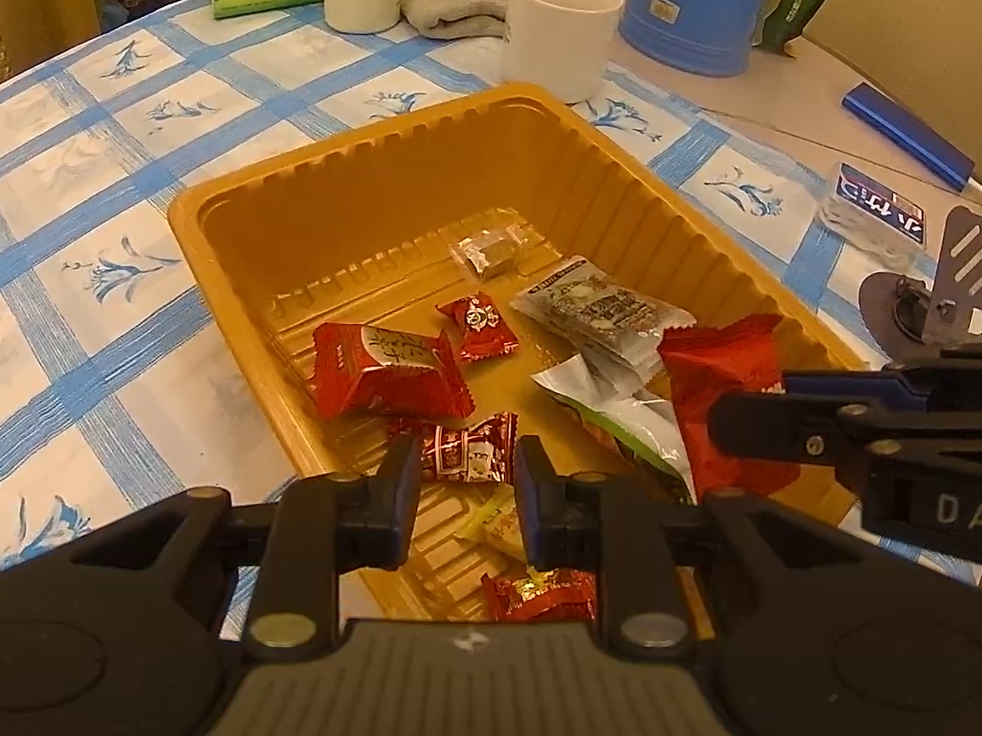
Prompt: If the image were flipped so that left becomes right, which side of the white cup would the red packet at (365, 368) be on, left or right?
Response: right

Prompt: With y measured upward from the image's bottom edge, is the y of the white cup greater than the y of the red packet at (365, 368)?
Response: yes

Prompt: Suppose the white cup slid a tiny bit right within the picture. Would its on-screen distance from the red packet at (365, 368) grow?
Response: yes

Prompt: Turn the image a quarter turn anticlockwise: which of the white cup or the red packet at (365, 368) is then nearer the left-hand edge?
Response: the white cup

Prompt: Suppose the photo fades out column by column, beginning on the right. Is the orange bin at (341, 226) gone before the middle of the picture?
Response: no

